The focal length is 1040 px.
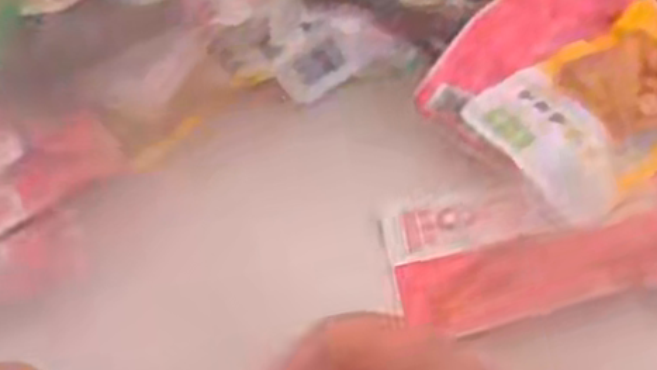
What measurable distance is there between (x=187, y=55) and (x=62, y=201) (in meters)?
0.092

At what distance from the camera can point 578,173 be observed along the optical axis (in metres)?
0.462

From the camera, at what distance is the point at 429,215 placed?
45.6 cm

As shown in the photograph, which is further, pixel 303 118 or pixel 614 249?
pixel 303 118

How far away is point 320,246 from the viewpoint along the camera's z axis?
0.463 m

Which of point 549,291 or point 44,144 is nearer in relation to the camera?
point 549,291

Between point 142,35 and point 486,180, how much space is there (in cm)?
18.2

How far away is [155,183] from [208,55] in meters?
0.071

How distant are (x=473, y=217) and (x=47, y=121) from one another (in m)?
0.202

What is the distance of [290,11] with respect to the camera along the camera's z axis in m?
0.510

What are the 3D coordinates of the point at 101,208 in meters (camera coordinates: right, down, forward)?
(-0.099, 0.010, 0.475)

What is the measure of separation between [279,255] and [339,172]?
0.051 m

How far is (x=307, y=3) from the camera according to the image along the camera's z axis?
51.1cm

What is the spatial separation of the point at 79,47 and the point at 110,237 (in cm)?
10.4

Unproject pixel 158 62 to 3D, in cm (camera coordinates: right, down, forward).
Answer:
(-8.1, -5.9, 51.0)

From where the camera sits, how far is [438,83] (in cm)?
49.7

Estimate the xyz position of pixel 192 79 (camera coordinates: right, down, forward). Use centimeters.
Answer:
(-6.5, -5.1, 50.9)

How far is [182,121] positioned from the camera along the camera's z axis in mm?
503

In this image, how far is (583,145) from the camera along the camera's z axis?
0.470 metres

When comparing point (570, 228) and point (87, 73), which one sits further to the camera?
point (87, 73)

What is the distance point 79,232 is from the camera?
1.533 feet
